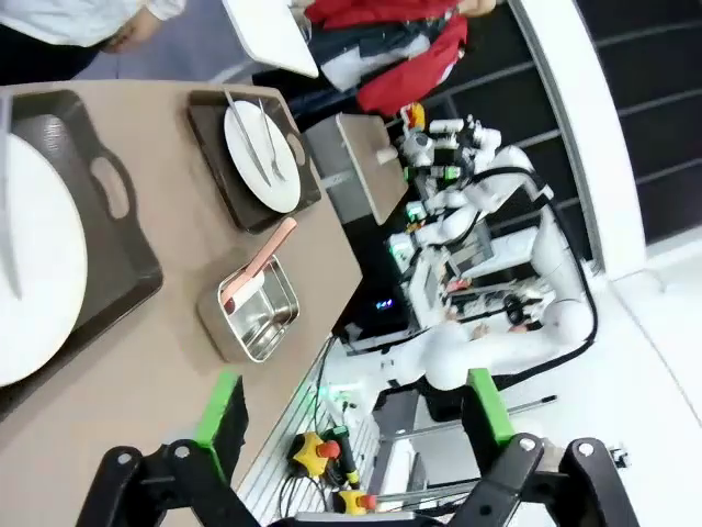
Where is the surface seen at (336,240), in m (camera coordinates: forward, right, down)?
(1.062, -0.036, -0.077)

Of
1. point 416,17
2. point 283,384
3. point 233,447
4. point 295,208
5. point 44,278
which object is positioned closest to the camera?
point 233,447

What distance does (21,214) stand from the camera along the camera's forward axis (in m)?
0.302

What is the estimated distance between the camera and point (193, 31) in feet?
6.908

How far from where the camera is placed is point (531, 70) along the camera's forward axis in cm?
350.5

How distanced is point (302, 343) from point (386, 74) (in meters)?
1.385

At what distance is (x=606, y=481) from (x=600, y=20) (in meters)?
4.585

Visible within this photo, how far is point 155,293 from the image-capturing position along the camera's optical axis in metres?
0.466

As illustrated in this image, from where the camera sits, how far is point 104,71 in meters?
1.400

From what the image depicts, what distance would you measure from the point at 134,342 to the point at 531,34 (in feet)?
14.227

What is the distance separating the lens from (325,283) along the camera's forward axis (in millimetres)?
916

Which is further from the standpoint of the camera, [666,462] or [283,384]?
[666,462]

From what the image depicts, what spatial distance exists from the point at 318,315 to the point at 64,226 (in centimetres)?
56.9

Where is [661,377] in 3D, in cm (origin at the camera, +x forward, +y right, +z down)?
(229.0, 237.8, 81.6)

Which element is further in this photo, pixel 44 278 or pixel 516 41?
pixel 516 41

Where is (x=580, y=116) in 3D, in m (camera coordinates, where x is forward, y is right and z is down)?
(3.385, 2.359, -1.560)

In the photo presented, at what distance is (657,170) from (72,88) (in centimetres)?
465.4

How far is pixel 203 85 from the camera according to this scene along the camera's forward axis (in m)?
0.691

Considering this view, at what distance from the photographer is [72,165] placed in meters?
0.384

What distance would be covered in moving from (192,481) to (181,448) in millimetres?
14

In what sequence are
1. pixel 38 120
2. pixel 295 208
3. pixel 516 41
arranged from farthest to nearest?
pixel 516 41, pixel 295 208, pixel 38 120

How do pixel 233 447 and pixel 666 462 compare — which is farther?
pixel 666 462

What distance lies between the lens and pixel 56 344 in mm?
300
